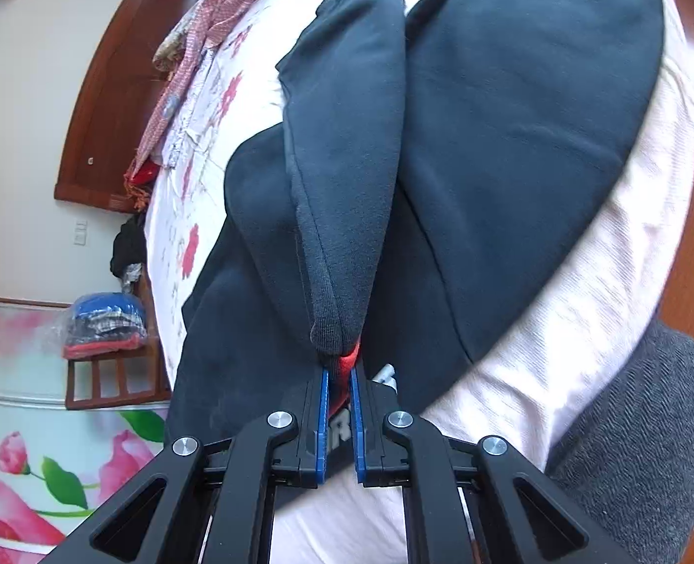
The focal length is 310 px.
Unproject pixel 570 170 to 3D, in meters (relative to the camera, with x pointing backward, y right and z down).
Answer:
(-0.105, 0.102, -0.051)

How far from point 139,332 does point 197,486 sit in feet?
4.68

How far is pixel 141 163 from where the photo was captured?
1.07m

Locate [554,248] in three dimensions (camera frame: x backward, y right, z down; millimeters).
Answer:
(-111, 90, -15)

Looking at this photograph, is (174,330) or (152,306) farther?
(152,306)

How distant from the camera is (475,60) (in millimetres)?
134

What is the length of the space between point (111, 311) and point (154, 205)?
1.715ft

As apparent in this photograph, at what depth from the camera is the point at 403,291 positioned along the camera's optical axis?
15.7 cm

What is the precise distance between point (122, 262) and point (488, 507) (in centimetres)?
189.0

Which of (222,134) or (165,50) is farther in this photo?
(165,50)

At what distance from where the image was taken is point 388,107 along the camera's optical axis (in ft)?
0.48

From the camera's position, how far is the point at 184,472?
52 mm

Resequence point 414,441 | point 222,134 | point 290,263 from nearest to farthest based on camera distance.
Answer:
point 414,441 < point 290,263 < point 222,134

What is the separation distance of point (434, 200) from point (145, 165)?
1.43 metres

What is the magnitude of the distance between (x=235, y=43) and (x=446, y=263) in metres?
0.77

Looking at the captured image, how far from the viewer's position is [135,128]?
1303mm

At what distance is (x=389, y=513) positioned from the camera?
0.16 metres

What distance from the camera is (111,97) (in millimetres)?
1126

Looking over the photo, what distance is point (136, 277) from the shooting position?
1.40m

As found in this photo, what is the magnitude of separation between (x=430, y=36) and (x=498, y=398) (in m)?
0.23

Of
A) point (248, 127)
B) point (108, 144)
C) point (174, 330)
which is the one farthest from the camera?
point (108, 144)

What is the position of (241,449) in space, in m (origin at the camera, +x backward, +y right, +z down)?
(-0.062, -0.025, 0.040)
